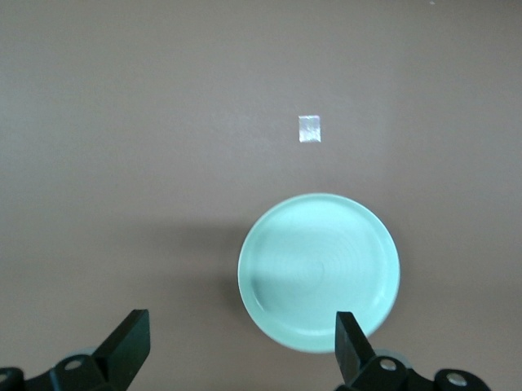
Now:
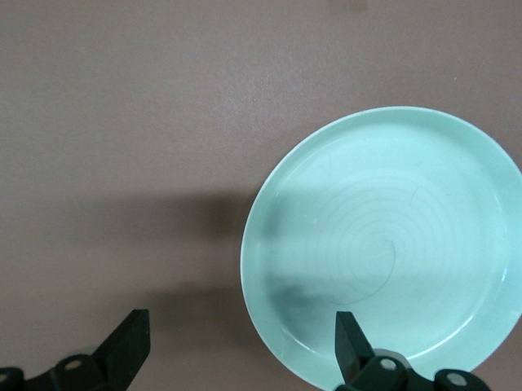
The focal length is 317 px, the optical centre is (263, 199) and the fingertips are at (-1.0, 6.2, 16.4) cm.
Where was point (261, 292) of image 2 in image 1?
[248, 281]
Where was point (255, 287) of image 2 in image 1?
[245, 278]
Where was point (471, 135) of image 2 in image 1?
[366, 213]
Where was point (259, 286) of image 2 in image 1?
[248, 277]
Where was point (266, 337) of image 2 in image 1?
[247, 305]
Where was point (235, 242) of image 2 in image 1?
[235, 252]
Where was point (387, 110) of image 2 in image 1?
[322, 195]
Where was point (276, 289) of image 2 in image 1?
[256, 281]
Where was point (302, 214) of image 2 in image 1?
[274, 242]
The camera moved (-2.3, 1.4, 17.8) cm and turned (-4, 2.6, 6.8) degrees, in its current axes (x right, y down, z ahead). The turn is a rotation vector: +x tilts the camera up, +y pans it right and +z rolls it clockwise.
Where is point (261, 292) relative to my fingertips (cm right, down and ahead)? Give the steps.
Match in image 1: (248, 281)
Lens distortion: small
Without the rotation = (248, 281) rotated by (4, -2.6, -6.8) degrees = (242, 260)
Disparity in y = 260 - 292 = -32 px
Pixels from centre = 260 - 199 = 61 px
Depth = (focal length * move down - pixels from centre * move ahead) / disparity = (317 * 1.4 - 61 * 17.8) / (-32) = (443.8 - 1085.8) / (-32) = -642 / (-32) = 20.1 cm
Right of the camera = (x - centre x) * depth / focal length = (261 - 263) * 20.1 / 317 = -0.1 cm
Down from the camera = (y - centre y) * depth / focal length = (292 - 199) * 20.1 / 317 = 5.9 cm
Offset = (right, down, depth) - fingertips = (-0.1, 5.9, 20.1) - (-1.0, 6.2, 16.4) = (0.9, -0.3, 3.7) cm
Between the fingers? no
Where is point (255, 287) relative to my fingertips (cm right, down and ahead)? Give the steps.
Match in image 1: (245, 278)
Lens distortion: small
Without the rotation = (245, 278) rotated by (4, -2.6, -6.8) degrees = (239, 257)
Disparity in y = 257 - 287 = -30 px
Pixels from centre = 257 - 199 = 58 px
Depth = (focal length * move down - pixels from centre * move ahead) / disparity = (317 * 1.4 - 58 * 17.8) / (-30) = (443.8 - 1032.4) / (-30) = -588.6 / (-30) = 19.6 cm
Right of the camera = (x - centre x) * depth / focal length = (255 - 263) * 19.6 / 317 = -0.5 cm
Down from the camera = (y - centre y) * depth / focal length = (287 - 199) * 19.6 / 317 = 5.4 cm
Offset = (right, down, depth) - fingertips = (-0.5, 5.4, 19.6) - (-1.0, 6.2, 16.4) = (0.5, -0.8, 3.2) cm
Between the fingers? no
